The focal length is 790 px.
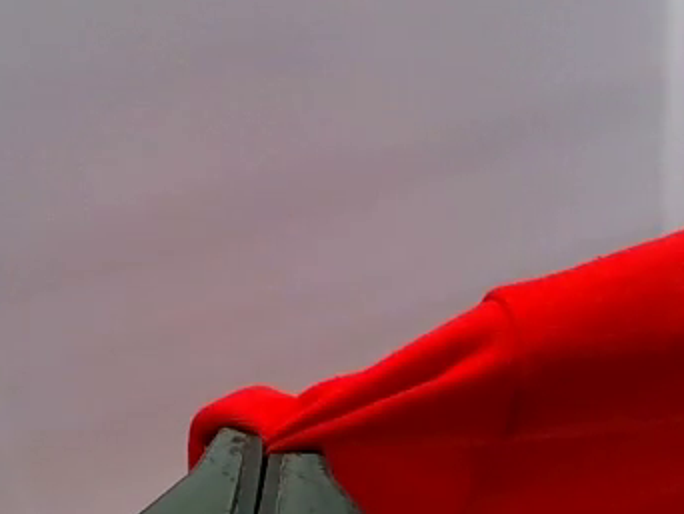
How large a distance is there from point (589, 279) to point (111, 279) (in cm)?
60.1

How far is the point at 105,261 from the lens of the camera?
0.679m

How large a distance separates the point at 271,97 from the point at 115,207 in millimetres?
170

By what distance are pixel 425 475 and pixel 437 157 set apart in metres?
0.711

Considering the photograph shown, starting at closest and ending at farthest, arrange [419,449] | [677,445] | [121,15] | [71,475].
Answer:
[419,449] → [677,445] → [121,15] → [71,475]

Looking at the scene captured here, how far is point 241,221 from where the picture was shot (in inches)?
28.86

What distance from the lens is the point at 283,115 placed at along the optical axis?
0.729m

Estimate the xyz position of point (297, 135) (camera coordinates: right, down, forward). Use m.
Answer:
(-0.042, -0.111, 0.740)

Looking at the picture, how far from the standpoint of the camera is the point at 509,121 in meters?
0.859

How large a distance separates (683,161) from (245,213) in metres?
0.566

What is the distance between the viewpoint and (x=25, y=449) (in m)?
0.683

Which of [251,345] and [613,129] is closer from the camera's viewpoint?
[251,345]

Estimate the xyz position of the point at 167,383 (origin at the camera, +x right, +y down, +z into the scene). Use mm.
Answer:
(-167, 120, 736)

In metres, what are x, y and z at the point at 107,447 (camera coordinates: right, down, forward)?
(-0.223, 0.180, 0.722)

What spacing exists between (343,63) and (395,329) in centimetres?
28.3

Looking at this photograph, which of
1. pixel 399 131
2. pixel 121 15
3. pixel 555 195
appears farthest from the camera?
pixel 555 195

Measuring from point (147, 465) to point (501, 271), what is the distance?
0.447 metres

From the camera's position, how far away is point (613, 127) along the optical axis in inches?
36.85

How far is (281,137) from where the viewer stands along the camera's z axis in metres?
0.732

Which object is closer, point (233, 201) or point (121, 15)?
point (121, 15)

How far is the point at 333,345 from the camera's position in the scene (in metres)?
0.819

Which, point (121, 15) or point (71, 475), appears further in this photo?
point (71, 475)

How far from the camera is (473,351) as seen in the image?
125 mm
